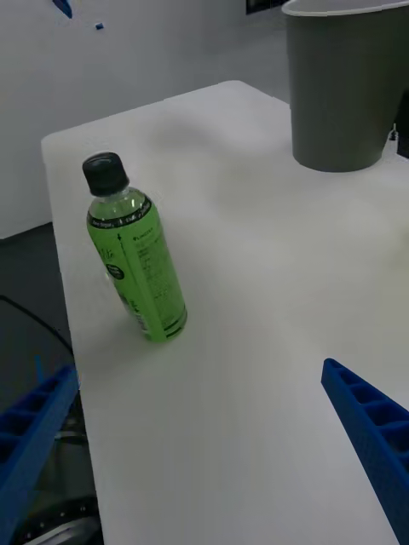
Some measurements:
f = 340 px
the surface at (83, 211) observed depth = 60cm
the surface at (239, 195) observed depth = 57cm
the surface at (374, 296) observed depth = 38cm
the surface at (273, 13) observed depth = 176cm
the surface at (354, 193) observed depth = 52cm
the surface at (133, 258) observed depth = 29cm
